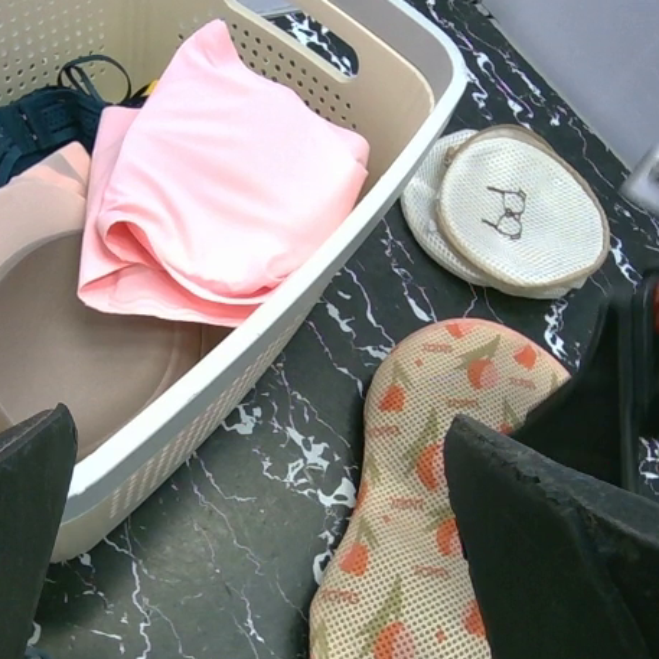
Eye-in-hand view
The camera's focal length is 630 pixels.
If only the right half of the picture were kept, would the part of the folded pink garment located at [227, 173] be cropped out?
yes
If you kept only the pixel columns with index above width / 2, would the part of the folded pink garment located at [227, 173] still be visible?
no
